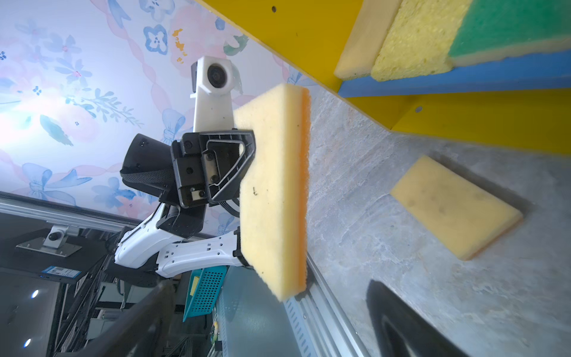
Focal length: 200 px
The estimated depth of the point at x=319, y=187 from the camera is 49 cm.
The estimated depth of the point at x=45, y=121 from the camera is 51 cm.
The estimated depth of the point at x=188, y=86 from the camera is 57 cm.
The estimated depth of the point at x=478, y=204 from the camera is 22 cm.
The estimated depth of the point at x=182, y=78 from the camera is 55 cm.
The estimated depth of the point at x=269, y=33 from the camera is 25 cm.
